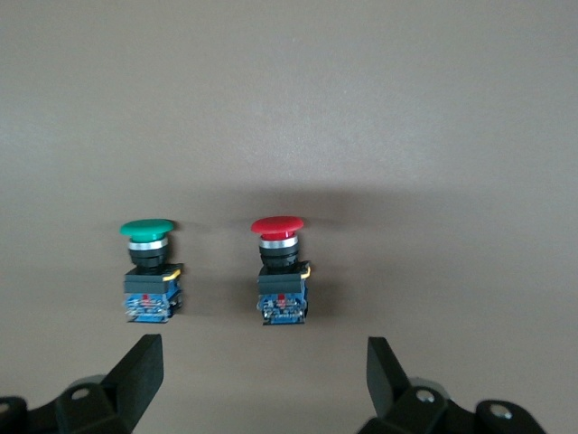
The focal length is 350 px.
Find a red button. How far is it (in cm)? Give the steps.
Pixel: (277, 228)
Opposite edges: (251, 228), (300, 228)
Size in pixels = 300 - 251 = 49 px
True size: about 3.5 cm
Depth = focal length * true size / size in pixels = 350 * 3.5 / 49 = 25.0 cm
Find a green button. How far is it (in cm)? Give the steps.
Pixel: (151, 230)
Opposite edges: (120, 230), (171, 230)
Size in pixels = 171 - 120 = 51 px
True size: about 3.7 cm
Depth = focal length * true size / size in pixels = 350 * 3.7 / 51 = 25.4 cm
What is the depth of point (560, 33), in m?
0.24
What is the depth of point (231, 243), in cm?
28.6
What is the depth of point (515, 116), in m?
0.25
